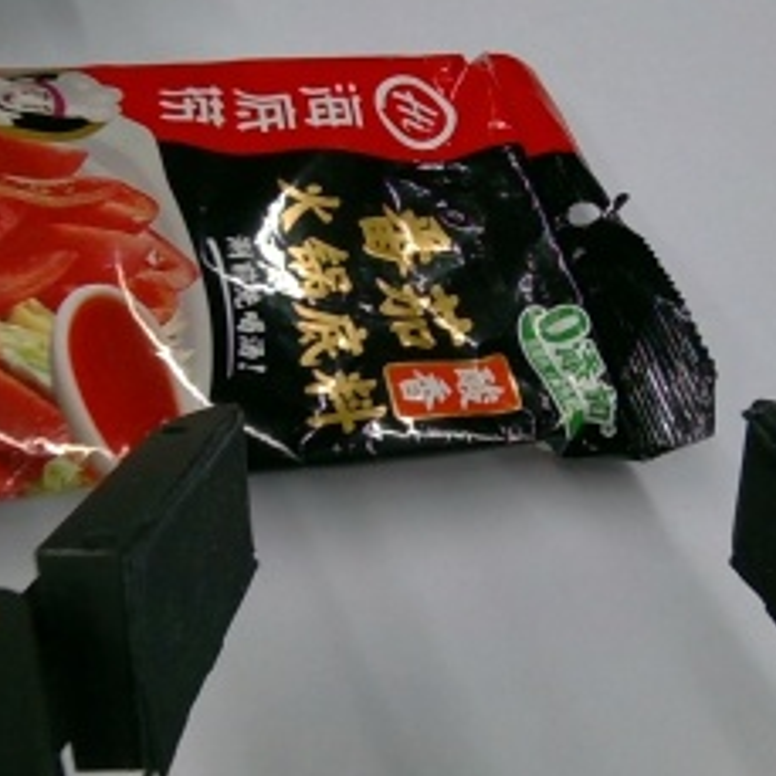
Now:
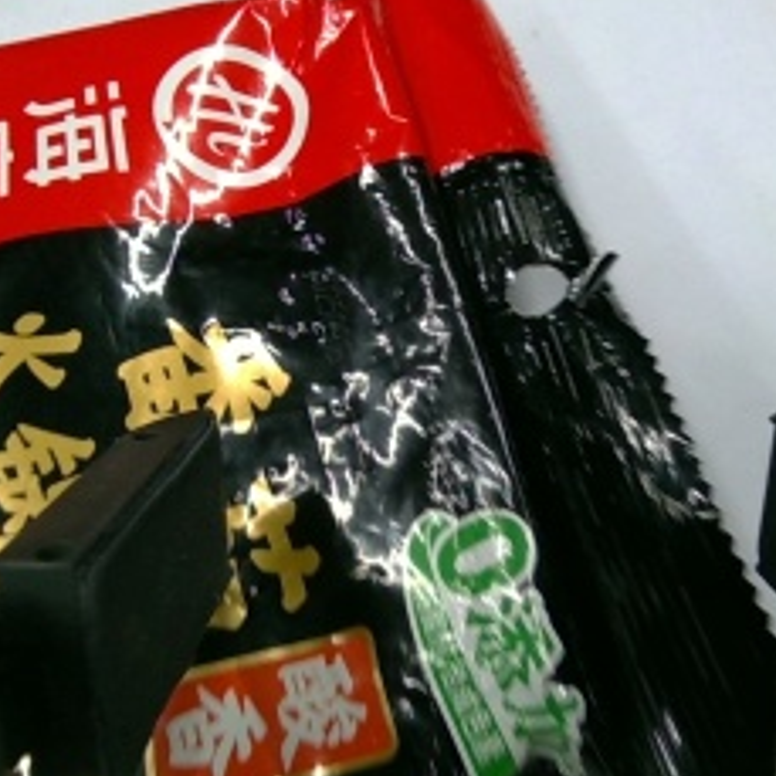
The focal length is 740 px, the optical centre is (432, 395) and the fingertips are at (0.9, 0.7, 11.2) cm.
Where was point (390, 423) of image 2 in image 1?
[506, 266]
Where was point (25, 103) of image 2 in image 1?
[299, 86]
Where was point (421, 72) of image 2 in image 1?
[513, 108]
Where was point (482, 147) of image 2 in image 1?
[549, 147]
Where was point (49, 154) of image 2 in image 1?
[318, 112]
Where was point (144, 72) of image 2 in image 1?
[367, 82]
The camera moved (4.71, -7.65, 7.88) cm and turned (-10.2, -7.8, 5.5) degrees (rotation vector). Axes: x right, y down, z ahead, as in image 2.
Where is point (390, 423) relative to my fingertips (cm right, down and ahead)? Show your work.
Match in image 1: (506, 266)
Lens distortion: small
With the camera's turn undone = (506, 266) rotated by (10.2, 7.8, -5.5) degrees = (596, 107)
Shift in y = 107 - 423 = -316 px
Pixels from centre = 107 - 395 = -288 px
Depth = (focal length * move down - pixels from centre * move ahead) / shift = (740 * (-7.65) - (-288) * 7.88) / (-316) = (-5661 - (-2269.44)) / (-316) = -3391.56 / (-316) = 10.7 cm
Right of the camera = (x - centre x) * depth / focal length = (390 - 432) * 10.7 / 740 = -0.6 cm
Down from the camera = (y - centre y) * depth / focal length = (423 - 395) * 10.7 / 740 = 0.4 cm
From the fingertips = (right, down, depth) - fingertips = (-0.6, 0.4, 10.7) - (0.9, 0.7, 11.2) = (-1.5, -0.3, -0.5) cm
Between the fingers? yes
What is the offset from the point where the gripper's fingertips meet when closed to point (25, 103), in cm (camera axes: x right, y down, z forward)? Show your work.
Match in image 1: (299, 86)
Lens distortion: small
With the camera's turn undone = (299, 86) rotated by (10.2, 7.8, -5.5) degrees = (356, -64)
Shift in x = 356 - 25 = 331 px
Pixels from centre = 356 - 432 = -76 px
Depth = (focal length * move right - pixels from centre * move ahead) / shift = (740 * 4.71 - (-76) * 7.88) / 331 = (3485.4 - (-598.88)) / 331 = 4084.28 / 331 = 12.3 cm
Right of the camera = (x - centre x) * depth / focal length = (25 - 432) * 12.3 / 740 = -6.8 cm
Down from the camera = (y - centre y) * depth / focal length = (103 - 395) * 12.3 / 740 = -4.9 cm
From the fingertips = (right, down, depth) - fingertips = (-6.8, -4.9, 12.3) - (0.9, 0.7, 11.2) = (-7.7, -5.6, 1.1) cm
Between the fingers? no
